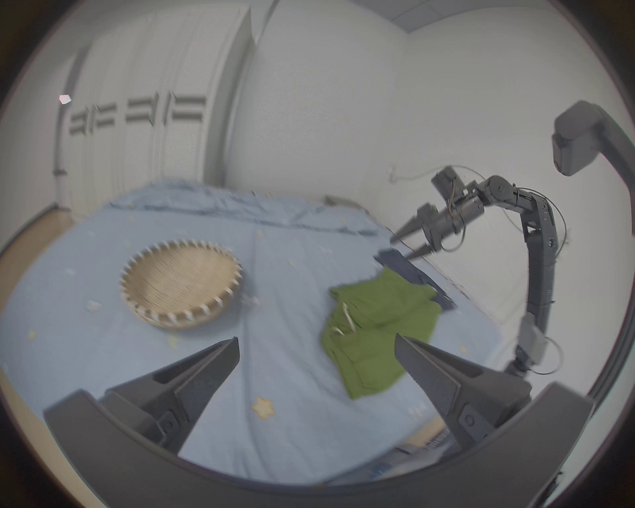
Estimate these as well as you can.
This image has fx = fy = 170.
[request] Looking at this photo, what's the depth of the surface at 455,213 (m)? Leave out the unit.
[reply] 0.294
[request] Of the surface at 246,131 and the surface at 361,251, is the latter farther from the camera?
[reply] No.
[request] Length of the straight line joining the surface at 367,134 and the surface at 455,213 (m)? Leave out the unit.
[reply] 1.906
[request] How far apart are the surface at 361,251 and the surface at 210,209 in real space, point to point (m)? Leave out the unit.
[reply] 0.767
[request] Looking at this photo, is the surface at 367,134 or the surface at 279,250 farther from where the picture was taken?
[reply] surface at 367,134
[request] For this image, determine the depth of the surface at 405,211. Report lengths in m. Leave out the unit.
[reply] 1.247
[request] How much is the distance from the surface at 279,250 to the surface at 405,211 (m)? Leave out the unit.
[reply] 1.089
